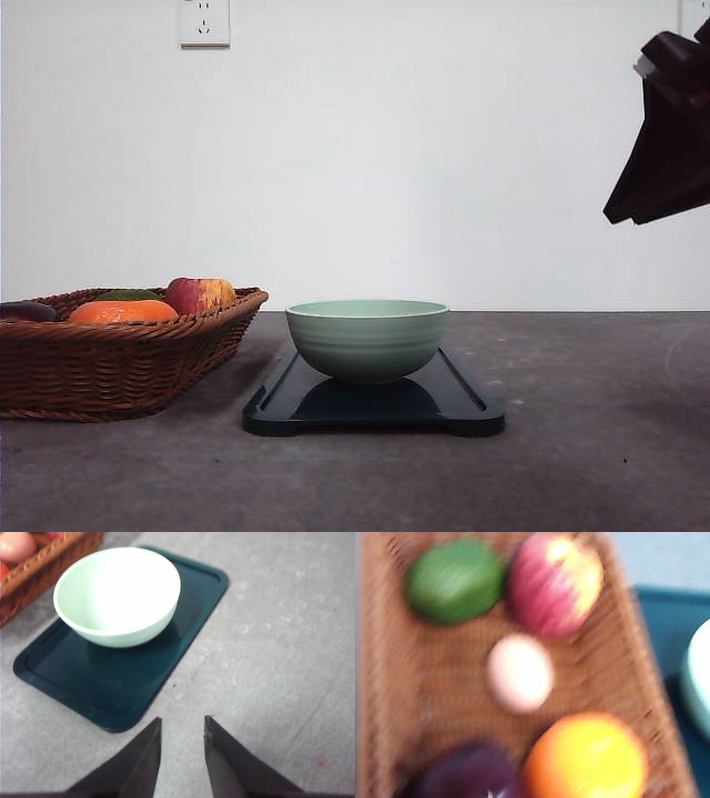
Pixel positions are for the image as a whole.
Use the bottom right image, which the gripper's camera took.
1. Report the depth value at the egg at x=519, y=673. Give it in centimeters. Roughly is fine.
33
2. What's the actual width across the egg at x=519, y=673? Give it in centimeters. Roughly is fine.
5
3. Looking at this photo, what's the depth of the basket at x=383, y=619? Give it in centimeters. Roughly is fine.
29
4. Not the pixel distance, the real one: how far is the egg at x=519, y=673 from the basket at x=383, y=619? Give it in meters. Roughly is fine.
0.09
